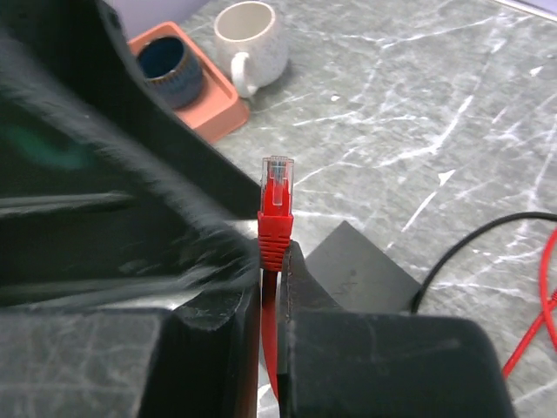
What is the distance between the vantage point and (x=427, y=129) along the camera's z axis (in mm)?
419

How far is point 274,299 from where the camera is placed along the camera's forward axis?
0.11m

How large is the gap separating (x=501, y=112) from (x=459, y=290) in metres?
0.23

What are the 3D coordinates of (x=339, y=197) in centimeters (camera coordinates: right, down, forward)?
(6.4, -1.1, 40.0)

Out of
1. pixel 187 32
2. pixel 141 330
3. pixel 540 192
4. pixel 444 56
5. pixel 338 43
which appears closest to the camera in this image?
pixel 141 330

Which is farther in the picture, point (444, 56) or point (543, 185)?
point (444, 56)

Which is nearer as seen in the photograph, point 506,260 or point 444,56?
point 506,260

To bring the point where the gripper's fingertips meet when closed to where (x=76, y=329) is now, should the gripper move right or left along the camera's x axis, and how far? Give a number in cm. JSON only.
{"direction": "left", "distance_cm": 1.6}

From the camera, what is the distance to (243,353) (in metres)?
0.06

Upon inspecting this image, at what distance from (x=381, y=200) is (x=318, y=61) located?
0.785 feet

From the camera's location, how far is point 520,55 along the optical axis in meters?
0.44

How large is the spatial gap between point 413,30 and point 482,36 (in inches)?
3.61

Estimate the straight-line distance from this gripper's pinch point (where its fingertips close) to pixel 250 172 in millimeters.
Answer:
295

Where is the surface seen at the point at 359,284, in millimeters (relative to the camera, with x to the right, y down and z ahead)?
(71, 75, 330)

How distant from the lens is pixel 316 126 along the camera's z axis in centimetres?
44.8

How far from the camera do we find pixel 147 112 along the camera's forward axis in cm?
14.9

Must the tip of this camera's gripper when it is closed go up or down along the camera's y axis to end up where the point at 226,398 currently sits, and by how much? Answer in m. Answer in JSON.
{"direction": "down", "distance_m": 0.017}

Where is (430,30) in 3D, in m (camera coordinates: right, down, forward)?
(0.209, -0.254, 0.488)

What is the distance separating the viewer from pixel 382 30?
503mm

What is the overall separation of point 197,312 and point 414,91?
0.45m

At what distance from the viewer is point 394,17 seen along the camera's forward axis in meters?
0.51

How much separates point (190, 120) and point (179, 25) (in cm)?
23.8

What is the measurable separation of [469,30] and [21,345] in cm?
58.8

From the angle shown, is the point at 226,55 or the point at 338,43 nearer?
the point at 226,55

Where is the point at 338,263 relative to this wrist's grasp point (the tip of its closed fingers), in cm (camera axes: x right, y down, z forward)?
(5.9, 3.8, 19.4)

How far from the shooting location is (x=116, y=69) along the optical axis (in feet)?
0.47

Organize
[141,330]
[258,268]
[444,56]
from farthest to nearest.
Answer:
[444,56]
[258,268]
[141,330]
